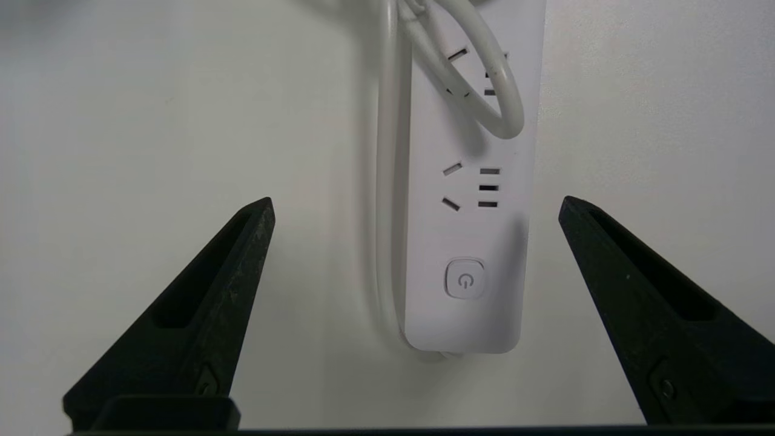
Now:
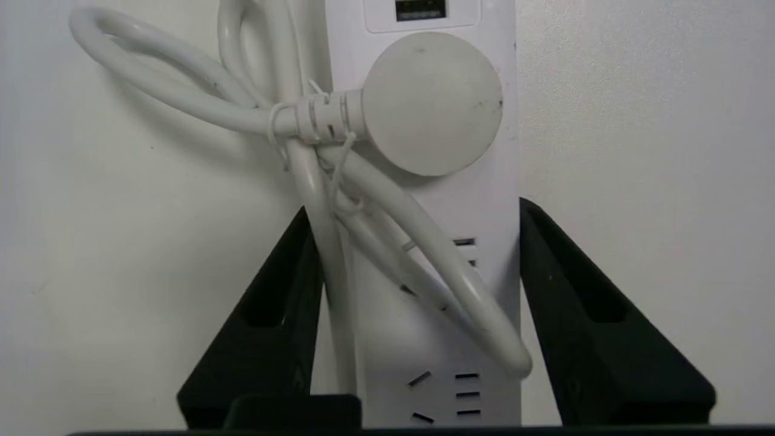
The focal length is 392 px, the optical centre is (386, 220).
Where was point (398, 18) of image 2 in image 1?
out of view
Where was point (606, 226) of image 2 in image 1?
[623, 90]
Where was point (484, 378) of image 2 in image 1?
[512, 177]
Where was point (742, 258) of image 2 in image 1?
[739, 129]
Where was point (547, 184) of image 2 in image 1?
[577, 50]
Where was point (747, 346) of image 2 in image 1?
[738, 210]
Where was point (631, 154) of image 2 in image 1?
[649, 30]
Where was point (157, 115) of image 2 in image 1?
out of view
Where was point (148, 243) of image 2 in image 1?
[258, 72]
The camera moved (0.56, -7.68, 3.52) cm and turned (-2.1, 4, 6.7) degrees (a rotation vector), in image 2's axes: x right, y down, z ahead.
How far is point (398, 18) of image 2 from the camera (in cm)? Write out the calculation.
In image 1: out of view, so can't triangulate
Depth ≈ 10.0 cm
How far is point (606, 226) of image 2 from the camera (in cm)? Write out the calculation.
In image 1: (623, 90)
Lens distortion: small
Corrected for the turn = (623, 90) rotated by (2.1, -4, -6.7) degrees = (573, 54)
Disparity in y = 54 − 226 = -172 px
Pixels from centre = 54 − 220 = -166 px
Depth = (focal length × move down − pixels from centre × move ahead) ÷ disparity = (392 × (-7.68) − (-166) × 3.52) ÷ (-172) = (-3010.56 − (-584.32)) ÷ (-172) = -2426.24 ÷ (-172) = 14.1 cm
